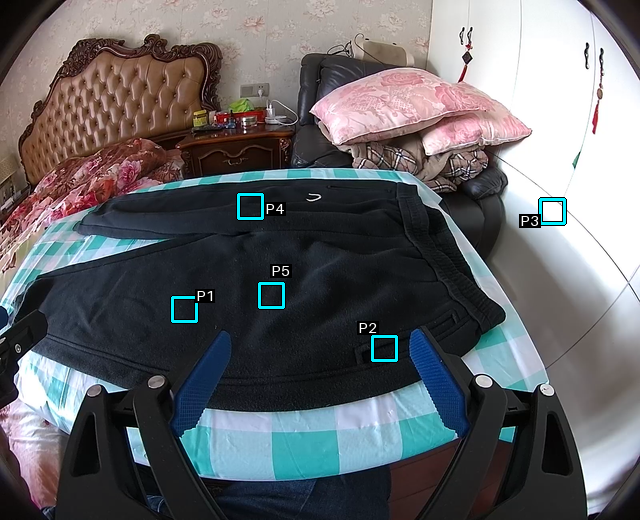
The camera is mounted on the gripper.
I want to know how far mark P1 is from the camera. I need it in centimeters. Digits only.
33.7

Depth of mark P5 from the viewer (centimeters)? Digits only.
34.7

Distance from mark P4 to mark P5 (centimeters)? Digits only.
19.2

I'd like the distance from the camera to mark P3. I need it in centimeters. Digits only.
66.3

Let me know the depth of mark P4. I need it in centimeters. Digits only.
46.4

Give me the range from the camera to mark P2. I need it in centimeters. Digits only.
30.3

